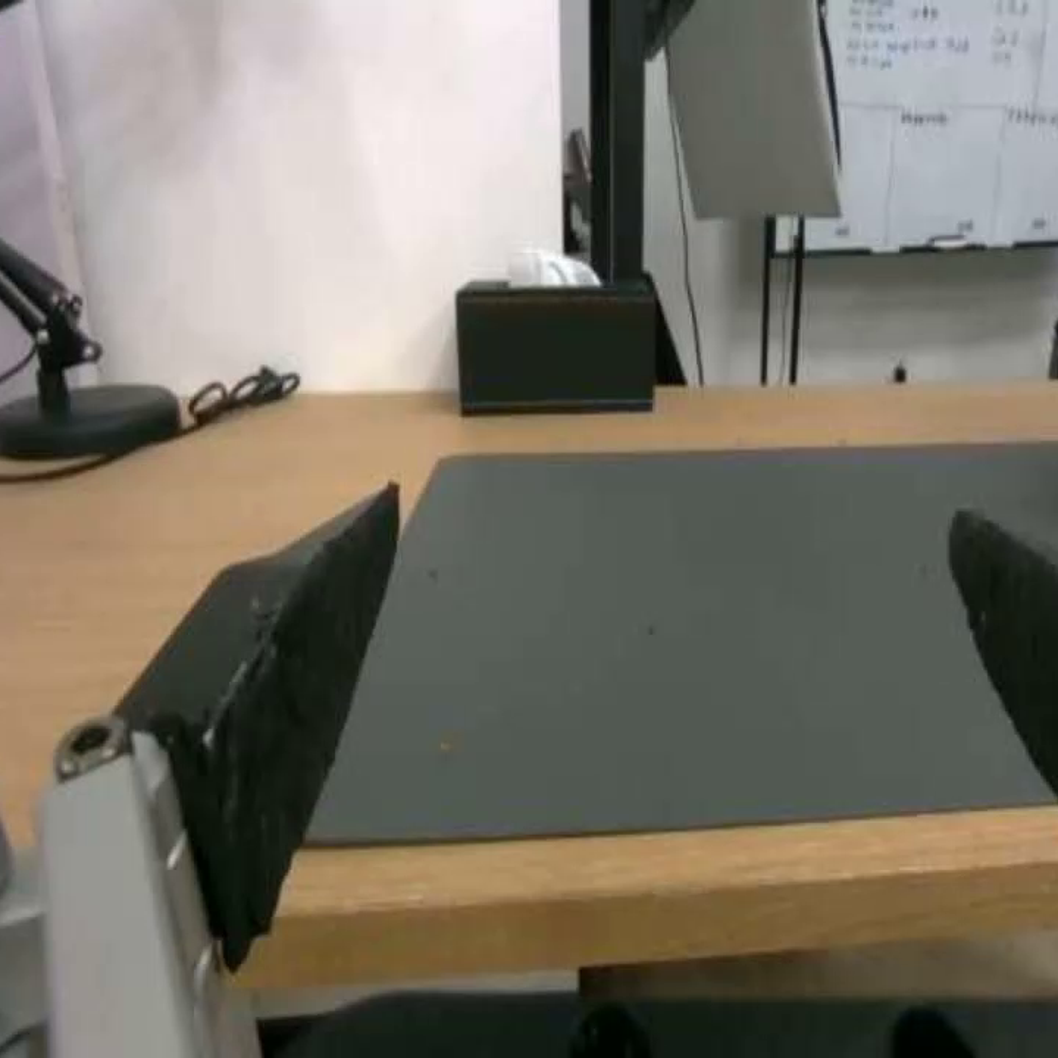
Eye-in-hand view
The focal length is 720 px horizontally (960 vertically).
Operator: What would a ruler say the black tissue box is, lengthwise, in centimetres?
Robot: 20.1
